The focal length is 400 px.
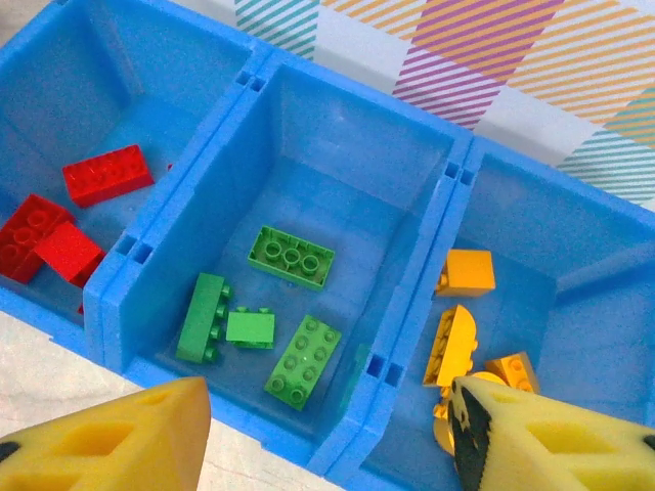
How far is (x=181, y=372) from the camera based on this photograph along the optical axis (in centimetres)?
28.0

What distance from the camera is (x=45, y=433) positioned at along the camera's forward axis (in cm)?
6.7

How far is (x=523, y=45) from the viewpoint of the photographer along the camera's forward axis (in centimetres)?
30.4

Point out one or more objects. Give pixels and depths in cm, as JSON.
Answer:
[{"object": "blue tray", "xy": [194, 220], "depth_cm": 25.6}]

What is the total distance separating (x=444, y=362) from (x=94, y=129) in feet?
1.142

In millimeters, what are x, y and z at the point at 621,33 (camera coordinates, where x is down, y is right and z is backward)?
(-144, 202, -269)

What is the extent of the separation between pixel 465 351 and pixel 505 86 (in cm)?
22.4

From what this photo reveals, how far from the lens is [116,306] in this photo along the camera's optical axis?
0.690ft

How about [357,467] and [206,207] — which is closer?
[357,467]

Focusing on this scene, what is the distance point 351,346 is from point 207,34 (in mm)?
246

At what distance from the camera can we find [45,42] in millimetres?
274

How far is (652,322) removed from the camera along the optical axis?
24.5cm

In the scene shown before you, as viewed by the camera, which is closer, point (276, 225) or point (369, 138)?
point (369, 138)

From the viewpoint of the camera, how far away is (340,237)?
355 mm

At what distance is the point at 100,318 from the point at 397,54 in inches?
12.50

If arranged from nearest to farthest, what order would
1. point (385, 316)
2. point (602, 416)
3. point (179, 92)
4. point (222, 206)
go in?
point (602, 416) < point (385, 316) < point (222, 206) < point (179, 92)

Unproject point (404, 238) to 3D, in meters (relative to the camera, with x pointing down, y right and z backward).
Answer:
(-0.006, 0.059, -0.291)

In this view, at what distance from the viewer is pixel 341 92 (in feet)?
0.927
